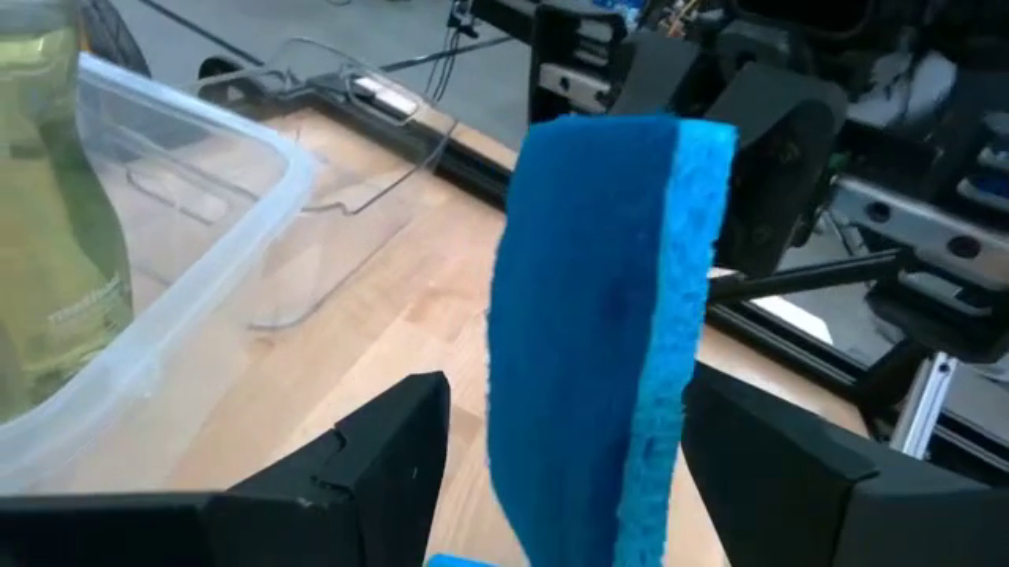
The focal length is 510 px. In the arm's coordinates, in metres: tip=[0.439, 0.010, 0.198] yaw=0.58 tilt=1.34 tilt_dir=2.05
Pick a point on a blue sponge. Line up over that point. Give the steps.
Blue sponge: pixel (618, 189)
Going straight down, the gripper lands at: (555, 377)
Offset right in the picture ~ -0.008 m, after correcting for the viewing angle (in raw pixels, the point is right of the landing spot)
Offset up in the picture ~ 0.004 m
Picture right, in the arm's axes = (cos(yaw), sin(yaw)) = (cos(0.58), sin(0.58)) = (0.836, 0.548)
Picture up, in the arm's axes = (-sin(yaw), cos(yaw)) = (-0.548, 0.836)
Move = offset right * picture right + offset up * picture up = -0.008 * (0.836, 0.548) + 0.004 * (-0.548, 0.836) = (-0.009, -0.001) m
Goal = tip + move = (0.439, 0.010) + (-0.009, -0.001) = (0.430, 0.009) m
Length of the move = sqrt((-0.009)**2 + (-0.001)**2) = 0.009 m
Lined up already (within 0.02 m)? 0.009 < 0.02, so yes
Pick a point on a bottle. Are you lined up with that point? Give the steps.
Bottle: pixel (65, 260)
Going straight down, the gripper lands at: (555, 377)
Offset right in the picture ~ -0.159 m
Offset up in the picture ~ 0.090 m
Picture right, in the arm's axes = (cos(yaw), sin(yaw)) = (cos(0.58), sin(0.58)) = (0.836, 0.548)
Picture up, in the arm's axes = (-sin(yaw), cos(yaw)) = (-0.548, 0.836)
Move = offset right * picture right + offset up * picture up = -0.159 * (0.836, 0.548) + 0.090 * (-0.548, 0.836) = (-0.182, -0.012) m
Goal = tip + move = (0.439, 0.010) + (-0.182, -0.012) = (0.257, -0.002) m
Length of the move = sqrt((-0.182)**2 + (-0.012)**2) = 0.182 m
Lined up (within 0.02 m)? 0.182 >= 0.02, so no
